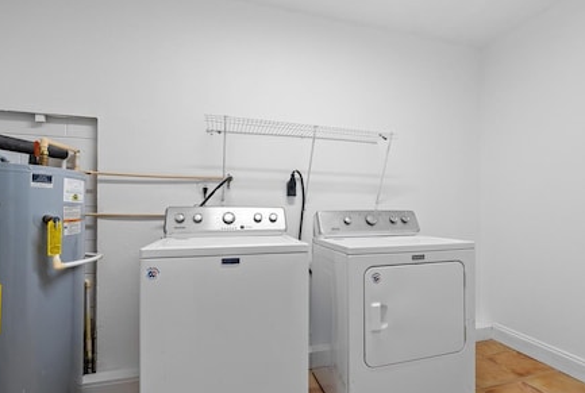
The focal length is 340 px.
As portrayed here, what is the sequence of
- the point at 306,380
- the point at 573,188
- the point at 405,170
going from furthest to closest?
1. the point at 405,170
2. the point at 573,188
3. the point at 306,380

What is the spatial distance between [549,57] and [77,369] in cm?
333

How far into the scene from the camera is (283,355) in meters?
1.46

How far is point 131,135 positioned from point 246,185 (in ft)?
2.36

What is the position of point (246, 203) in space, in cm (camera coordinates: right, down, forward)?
(-28, 5, 230)

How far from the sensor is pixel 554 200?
6.80ft

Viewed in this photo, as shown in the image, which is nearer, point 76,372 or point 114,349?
point 76,372

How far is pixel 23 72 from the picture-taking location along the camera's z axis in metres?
2.13

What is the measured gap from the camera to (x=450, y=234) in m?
2.61

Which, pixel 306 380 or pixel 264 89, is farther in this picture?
pixel 264 89

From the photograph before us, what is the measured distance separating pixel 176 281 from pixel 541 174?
92.9 inches

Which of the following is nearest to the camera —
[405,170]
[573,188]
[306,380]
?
[306,380]

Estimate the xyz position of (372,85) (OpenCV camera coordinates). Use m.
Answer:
(0.61, -0.82, 2.56)

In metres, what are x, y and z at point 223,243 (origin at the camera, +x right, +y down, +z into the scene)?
(-0.30, 0.22, 1.59)

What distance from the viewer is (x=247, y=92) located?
7.73 feet

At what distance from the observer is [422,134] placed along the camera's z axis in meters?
2.63

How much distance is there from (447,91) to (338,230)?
4.99 feet

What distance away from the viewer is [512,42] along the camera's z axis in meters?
2.49

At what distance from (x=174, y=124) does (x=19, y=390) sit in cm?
150

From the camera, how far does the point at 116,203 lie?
7.10ft

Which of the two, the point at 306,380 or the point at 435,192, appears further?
the point at 435,192

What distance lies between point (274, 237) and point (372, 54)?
5.17ft

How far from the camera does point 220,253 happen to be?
56.6 inches
